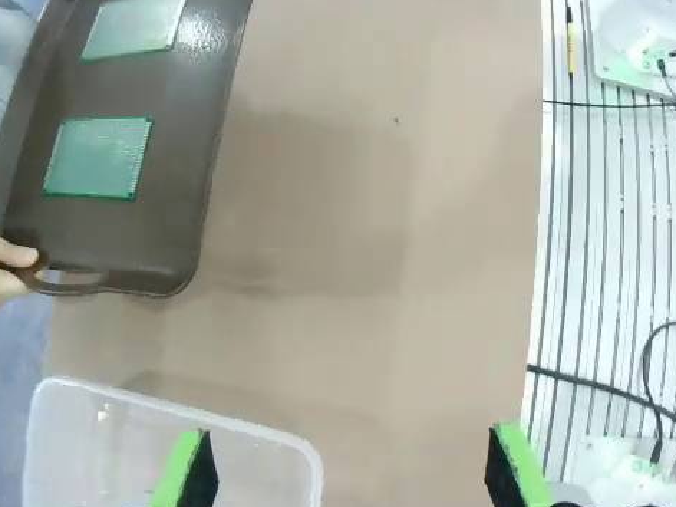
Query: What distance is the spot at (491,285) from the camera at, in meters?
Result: 0.571 m
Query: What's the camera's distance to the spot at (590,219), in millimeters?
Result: 713 mm
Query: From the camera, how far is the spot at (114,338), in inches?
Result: 23.3 in
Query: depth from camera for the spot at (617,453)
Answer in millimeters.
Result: 620 mm
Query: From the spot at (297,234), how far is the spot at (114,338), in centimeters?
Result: 26.1 cm
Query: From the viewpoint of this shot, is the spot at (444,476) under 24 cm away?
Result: no
